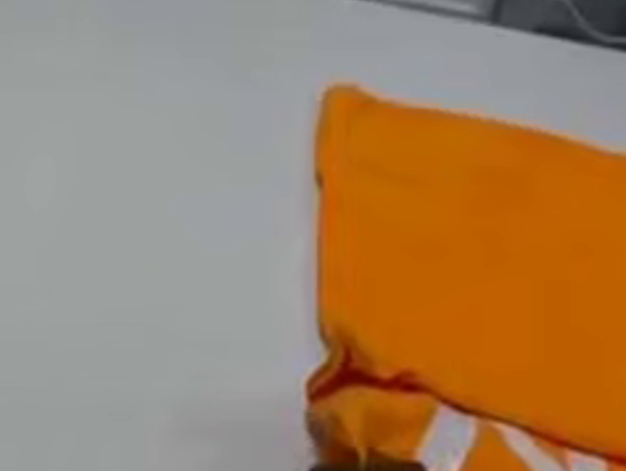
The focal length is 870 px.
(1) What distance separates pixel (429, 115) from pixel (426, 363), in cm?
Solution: About 19.3 centimetres.
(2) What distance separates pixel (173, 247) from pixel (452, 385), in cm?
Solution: About 12.2 centimetres.
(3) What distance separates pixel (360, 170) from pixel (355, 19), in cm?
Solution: About 18.9 centimetres.
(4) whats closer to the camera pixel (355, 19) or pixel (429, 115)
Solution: Pixel (429, 115).
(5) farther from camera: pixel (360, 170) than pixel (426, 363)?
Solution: Yes.
